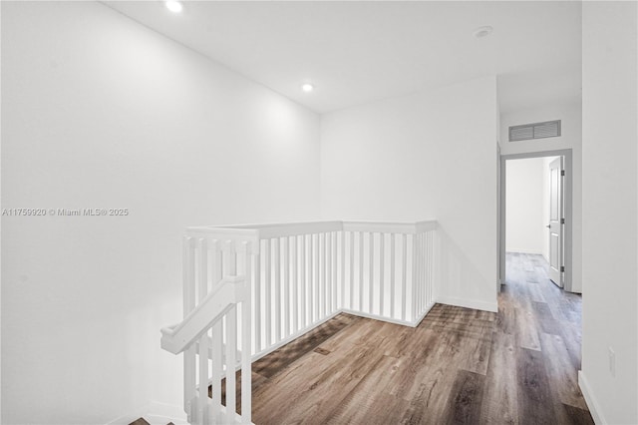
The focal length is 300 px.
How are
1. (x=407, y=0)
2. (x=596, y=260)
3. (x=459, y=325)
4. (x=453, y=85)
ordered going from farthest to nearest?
(x=453, y=85) → (x=459, y=325) → (x=407, y=0) → (x=596, y=260)

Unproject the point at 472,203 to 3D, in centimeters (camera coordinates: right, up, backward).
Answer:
(178, 11, -348)

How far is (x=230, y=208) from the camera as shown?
3.15 metres

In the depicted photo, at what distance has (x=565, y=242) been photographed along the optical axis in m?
4.29

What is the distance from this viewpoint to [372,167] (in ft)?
13.9

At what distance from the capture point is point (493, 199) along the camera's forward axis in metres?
3.35

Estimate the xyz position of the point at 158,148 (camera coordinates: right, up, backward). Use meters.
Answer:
(-1.34, 0.54, -2.50)

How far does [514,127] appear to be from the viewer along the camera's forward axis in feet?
15.0

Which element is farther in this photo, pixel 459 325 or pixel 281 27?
pixel 459 325

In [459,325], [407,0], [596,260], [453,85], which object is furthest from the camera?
[453,85]

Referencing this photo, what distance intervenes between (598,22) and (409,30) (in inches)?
50.4

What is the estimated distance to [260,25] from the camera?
2447 millimetres

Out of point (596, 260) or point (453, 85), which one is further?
point (453, 85)

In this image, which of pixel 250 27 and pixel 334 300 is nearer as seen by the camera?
pixel 250 27

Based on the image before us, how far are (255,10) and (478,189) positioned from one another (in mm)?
2878

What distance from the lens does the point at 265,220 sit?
11.9 feet

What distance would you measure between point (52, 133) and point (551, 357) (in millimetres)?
3902

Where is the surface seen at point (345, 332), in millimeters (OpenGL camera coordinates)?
(249, -1133, -2822)

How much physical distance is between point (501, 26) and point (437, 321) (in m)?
2.73

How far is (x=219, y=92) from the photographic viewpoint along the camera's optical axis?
3.05m

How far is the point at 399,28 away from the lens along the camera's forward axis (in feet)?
8.13

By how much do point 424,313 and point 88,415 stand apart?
296 cm

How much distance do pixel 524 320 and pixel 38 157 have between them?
170 inches
